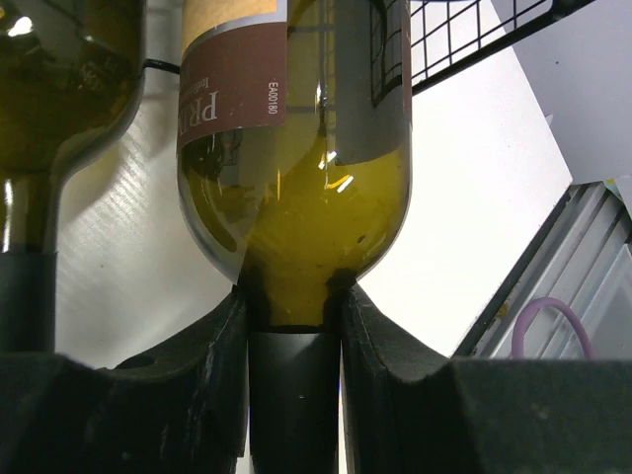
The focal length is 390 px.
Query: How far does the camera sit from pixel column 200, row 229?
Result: 11.8 centimetres
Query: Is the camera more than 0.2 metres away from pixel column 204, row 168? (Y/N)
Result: N
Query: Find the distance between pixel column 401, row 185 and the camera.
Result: 11.8 centimetres
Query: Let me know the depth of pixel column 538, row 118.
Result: 30.9 centimetres
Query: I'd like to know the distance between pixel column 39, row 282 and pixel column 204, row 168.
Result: 5.5 centimetres
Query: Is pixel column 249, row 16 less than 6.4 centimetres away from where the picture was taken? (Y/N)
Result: N
